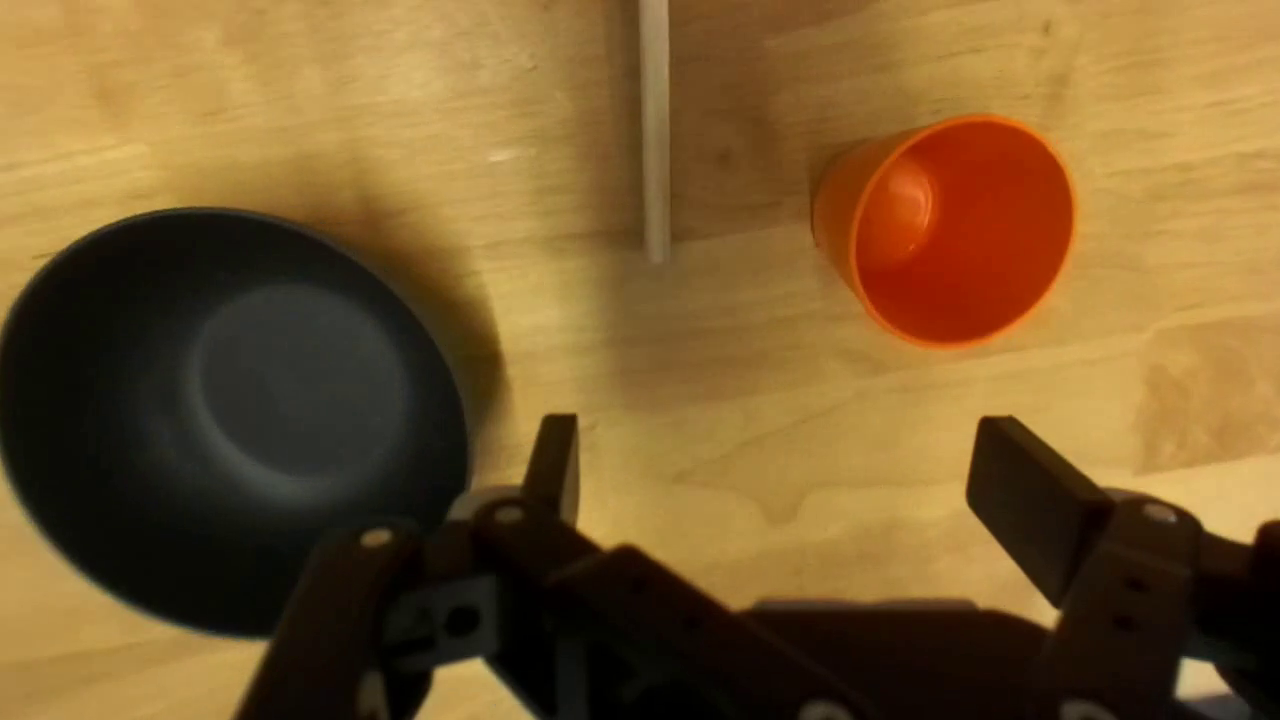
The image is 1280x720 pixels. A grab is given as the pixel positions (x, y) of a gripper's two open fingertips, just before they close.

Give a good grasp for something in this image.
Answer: [[883, 336], [983, 104]]

